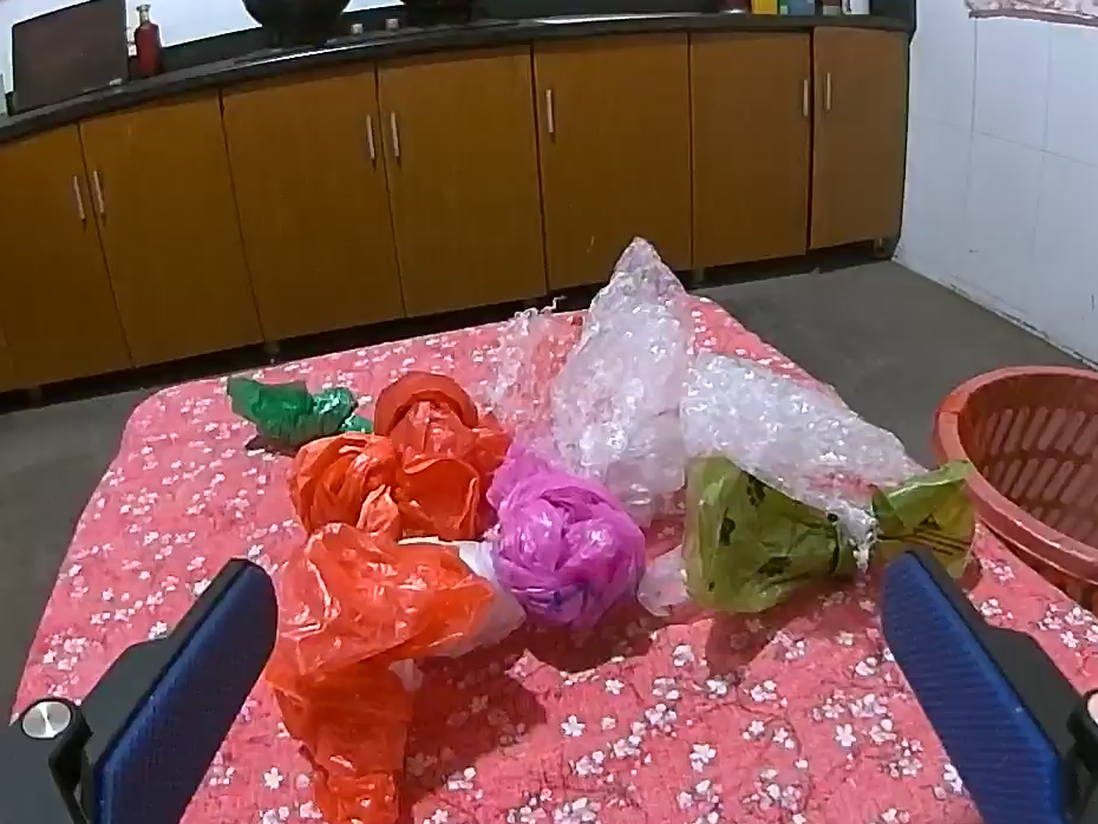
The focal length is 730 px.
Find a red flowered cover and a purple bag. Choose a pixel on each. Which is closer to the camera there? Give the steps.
Red flowered cover: at (657, 823), depth ≈ 23.1 cm
Purple bag: at (566, 545), depth ≈ 30.4 cm
Comparison: 23.1 < 30.4
Answer: red flowered cover
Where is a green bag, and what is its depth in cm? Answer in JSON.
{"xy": [756, 545], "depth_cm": 31.5}
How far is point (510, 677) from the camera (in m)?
0.304
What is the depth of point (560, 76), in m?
1.699
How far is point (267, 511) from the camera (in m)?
0.423
